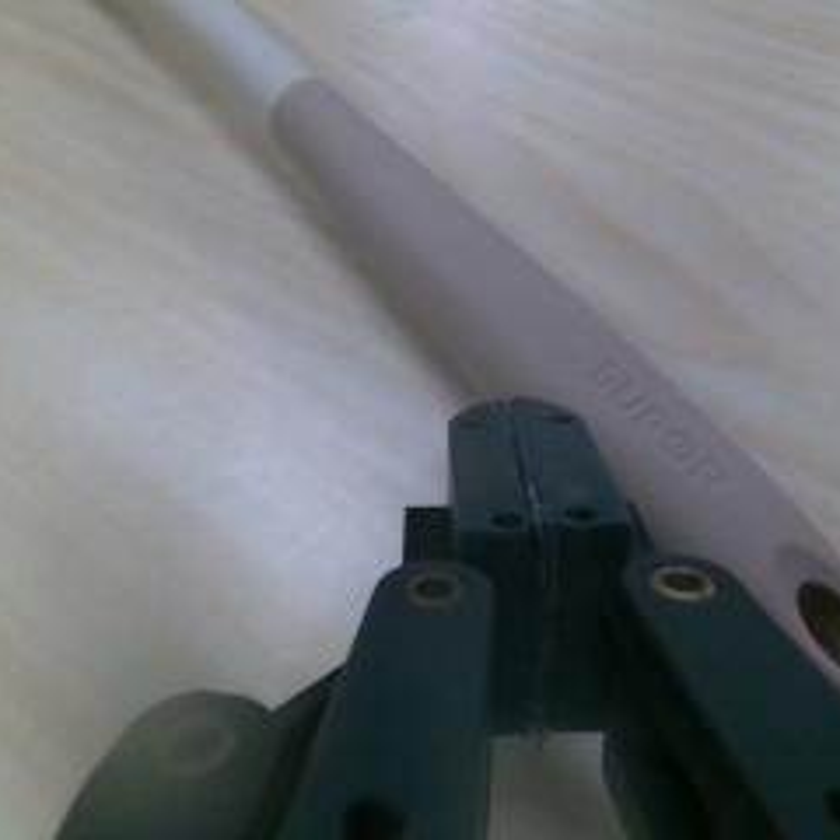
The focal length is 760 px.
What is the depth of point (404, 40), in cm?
16.3
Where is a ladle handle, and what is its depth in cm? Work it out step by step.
Position in the image: (526, 330)
Edge pixels: (475, 395), (567, 289)
Apparent size = sqrt((567 - 475)**2 + (395 - 289)**2) = 140 px
True size ~ 1.8 cm
Depth = focal length * true size / apparent size = 760 * 1.8 / 140 = 9.8 cm
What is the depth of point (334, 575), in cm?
11.0
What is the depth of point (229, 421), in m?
0.122
